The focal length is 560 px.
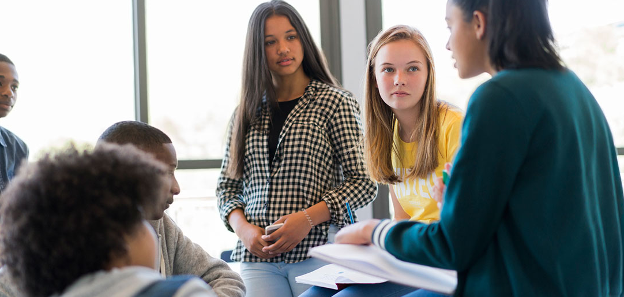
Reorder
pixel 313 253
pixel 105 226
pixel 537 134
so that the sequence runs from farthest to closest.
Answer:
pixel 313 253, pixel 537 134, pixel 105 226

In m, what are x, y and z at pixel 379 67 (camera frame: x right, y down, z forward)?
(0.22, -0.26, 1.81)

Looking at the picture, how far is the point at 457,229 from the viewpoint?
0.91 meters

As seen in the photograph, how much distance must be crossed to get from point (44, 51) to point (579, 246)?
329 centimetres

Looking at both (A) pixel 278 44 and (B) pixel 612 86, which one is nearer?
(A) pixel 278 44

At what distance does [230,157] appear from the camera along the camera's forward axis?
2073mm

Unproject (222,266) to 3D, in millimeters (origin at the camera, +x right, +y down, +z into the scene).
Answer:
(-225, 296, 1405)

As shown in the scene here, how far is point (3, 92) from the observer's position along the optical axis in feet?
7.21

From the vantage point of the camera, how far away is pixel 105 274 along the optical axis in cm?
72

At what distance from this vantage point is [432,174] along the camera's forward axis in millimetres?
1645

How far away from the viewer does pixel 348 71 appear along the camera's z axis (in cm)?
350

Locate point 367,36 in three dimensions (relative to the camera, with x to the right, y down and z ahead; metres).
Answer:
(0.35, -0.71, 3.51)

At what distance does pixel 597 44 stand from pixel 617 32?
17cm

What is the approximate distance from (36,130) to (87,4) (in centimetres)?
82

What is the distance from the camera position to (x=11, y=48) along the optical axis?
331 centimetres

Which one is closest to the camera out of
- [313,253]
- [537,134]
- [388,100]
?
[537,134]

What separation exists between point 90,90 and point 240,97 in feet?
5.71

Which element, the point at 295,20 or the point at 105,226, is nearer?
the point at 105,226

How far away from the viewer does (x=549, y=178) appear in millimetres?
906

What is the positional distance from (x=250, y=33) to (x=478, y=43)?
118 cm

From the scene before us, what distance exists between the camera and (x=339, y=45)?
3.53 metres

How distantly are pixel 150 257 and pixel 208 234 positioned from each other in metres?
3.13

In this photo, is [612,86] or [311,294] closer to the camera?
[311,294]
